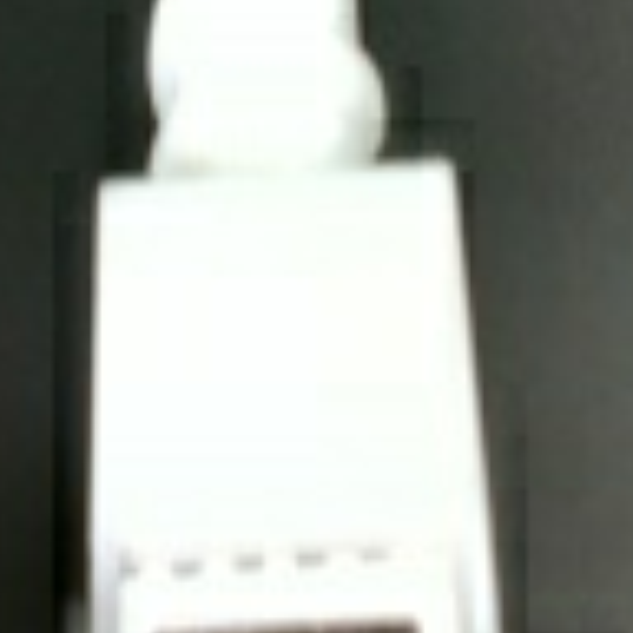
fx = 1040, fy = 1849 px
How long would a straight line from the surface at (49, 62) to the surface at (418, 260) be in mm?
57 mm
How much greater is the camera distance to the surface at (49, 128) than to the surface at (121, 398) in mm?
41 mm
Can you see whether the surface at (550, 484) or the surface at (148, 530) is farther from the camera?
The surface at (550, 484)
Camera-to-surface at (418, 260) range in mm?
83 mm
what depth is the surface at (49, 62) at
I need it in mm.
122 mm
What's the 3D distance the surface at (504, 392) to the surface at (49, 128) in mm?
54 mm
